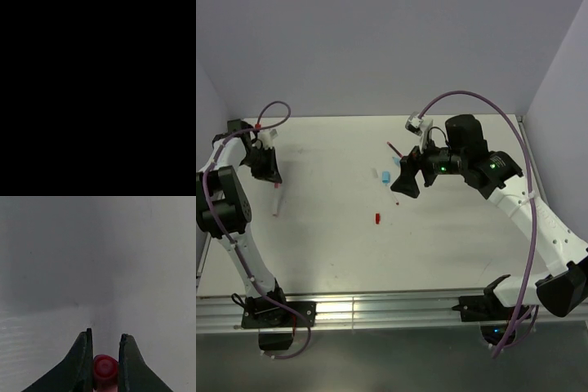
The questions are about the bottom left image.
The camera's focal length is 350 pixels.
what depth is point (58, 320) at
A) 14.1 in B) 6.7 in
B)
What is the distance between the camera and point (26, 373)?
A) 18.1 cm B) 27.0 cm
A)
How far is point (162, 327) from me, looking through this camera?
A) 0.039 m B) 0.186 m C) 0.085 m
B)
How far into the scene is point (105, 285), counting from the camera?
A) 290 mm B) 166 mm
B)
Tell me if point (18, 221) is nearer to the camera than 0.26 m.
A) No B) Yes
B)
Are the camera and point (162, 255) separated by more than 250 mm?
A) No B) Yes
A)
